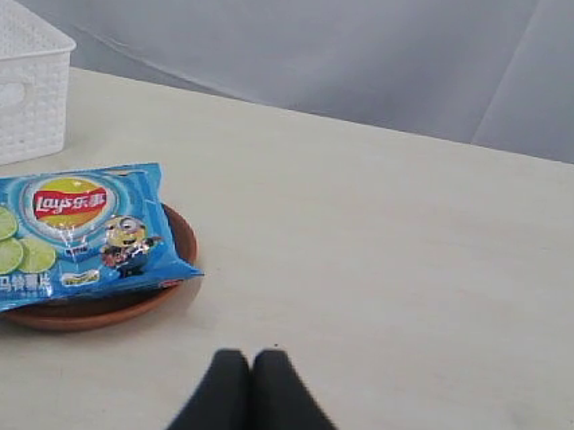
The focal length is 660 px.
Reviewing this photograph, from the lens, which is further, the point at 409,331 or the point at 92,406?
the point at 409,331

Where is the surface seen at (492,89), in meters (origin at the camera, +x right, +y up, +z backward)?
(0.249, 0.153, -0.843)

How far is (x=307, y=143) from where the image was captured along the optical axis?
2.110 feet

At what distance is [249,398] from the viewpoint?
100 millimetres

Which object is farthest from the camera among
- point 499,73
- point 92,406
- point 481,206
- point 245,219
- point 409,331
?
point 499,73

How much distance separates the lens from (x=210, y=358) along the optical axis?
0.378 m

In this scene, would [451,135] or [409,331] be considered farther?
[451,135]

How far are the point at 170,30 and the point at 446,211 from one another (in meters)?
0.555

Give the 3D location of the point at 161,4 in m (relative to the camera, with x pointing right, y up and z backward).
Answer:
(-0.177, 0.297, -0.939)

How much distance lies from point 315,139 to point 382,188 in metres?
0.099

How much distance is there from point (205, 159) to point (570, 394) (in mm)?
335

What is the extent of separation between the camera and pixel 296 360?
0.388 m

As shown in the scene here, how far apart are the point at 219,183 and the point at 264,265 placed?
0.114 m

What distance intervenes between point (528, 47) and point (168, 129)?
17.54 inches

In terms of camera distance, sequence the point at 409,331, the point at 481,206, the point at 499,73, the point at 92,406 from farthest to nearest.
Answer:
the point at 499,73
the point at 481,206
the point at 409,331
the point at 92,406

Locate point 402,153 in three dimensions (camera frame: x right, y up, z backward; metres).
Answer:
(0.111, 0.059, -0.655)

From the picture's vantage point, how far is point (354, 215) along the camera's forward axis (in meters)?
0.540

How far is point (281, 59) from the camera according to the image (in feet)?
3.060

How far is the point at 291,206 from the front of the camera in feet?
1.759

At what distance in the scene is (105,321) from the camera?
37.2 centimetres

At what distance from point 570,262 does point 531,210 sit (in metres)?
0.076

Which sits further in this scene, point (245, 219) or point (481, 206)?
point (481, 206)

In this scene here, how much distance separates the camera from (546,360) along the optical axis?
1.400ft
